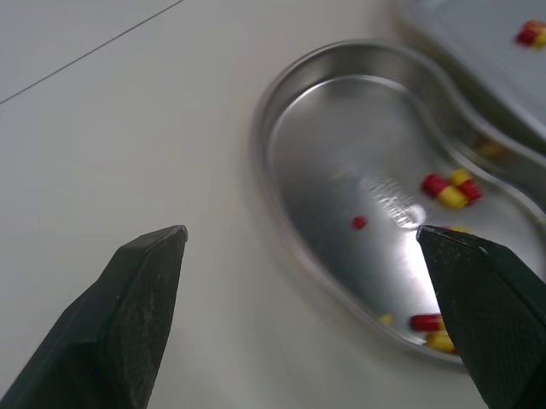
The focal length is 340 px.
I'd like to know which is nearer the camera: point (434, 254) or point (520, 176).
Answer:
Point (434, 254).
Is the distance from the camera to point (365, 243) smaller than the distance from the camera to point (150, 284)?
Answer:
No.
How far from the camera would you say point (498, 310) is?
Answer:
6.6cm.
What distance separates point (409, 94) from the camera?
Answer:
19.4cm.
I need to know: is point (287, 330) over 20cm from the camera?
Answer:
No.
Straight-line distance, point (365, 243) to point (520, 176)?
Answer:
8.3cm.
